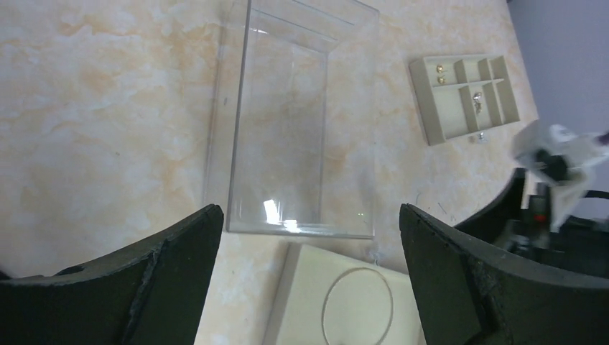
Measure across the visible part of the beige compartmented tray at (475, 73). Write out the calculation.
Actual span: about 13.4 cm
Edges: (454, 55), (474, 132)
Apparent span = sqrt((474 - 454)^2 + (132 - 55)^2) = 80 px
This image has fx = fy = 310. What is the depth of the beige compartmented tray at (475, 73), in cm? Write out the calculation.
Distance from the camera = focal length * actual span / apparent span = 310 * 13.4 / 80 = 51.9 cm
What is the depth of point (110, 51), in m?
0.293
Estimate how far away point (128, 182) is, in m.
0.287
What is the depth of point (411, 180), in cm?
45.8
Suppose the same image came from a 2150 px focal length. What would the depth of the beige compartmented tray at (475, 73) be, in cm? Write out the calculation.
Distance from the camera = focal length * actual span / apparent span = 2150 * 13.4 / 80 = 360.1 cm
